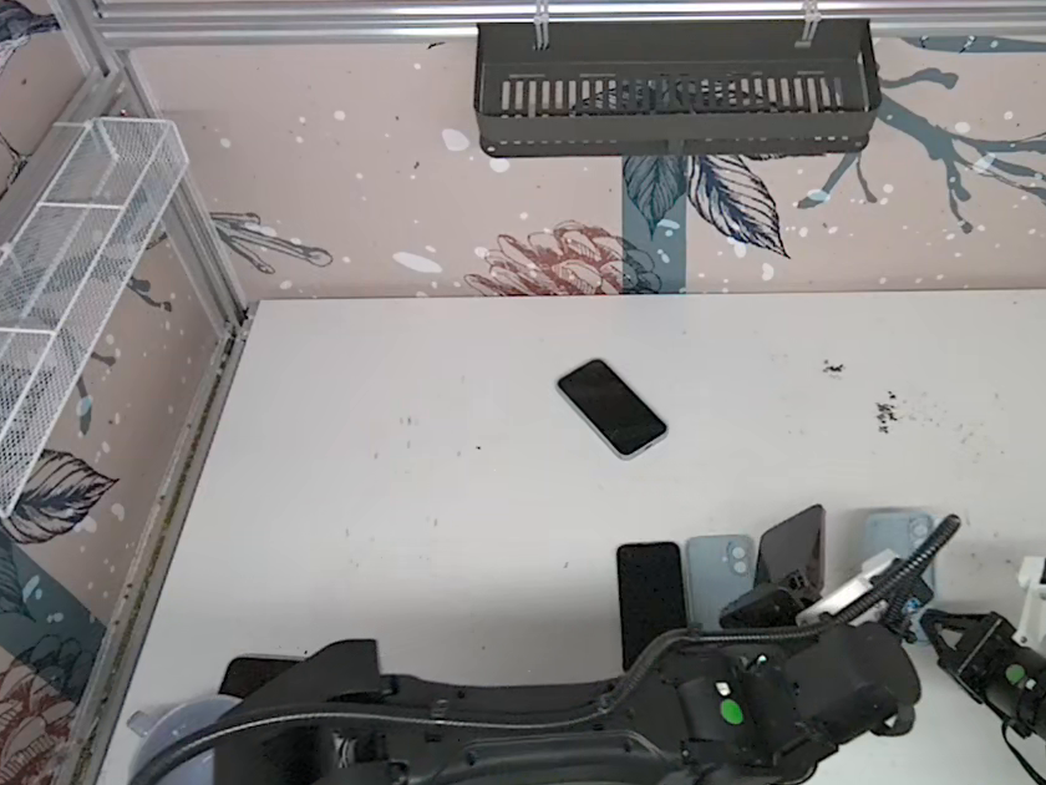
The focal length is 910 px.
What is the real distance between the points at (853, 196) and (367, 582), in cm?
76.5
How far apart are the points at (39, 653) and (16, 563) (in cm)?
9.7
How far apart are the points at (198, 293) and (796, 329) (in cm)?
81.4
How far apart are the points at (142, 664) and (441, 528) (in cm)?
32.6
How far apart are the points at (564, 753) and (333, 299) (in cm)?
92.5
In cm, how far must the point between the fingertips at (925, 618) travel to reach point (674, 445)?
34.9
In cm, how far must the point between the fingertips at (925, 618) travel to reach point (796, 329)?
47.4
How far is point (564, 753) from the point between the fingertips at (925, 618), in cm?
50.9
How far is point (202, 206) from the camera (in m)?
1.169
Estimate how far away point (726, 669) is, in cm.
58.2
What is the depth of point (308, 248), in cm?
122.9
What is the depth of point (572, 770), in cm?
49.6
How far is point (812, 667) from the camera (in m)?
0.563
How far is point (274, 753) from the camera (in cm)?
46.9
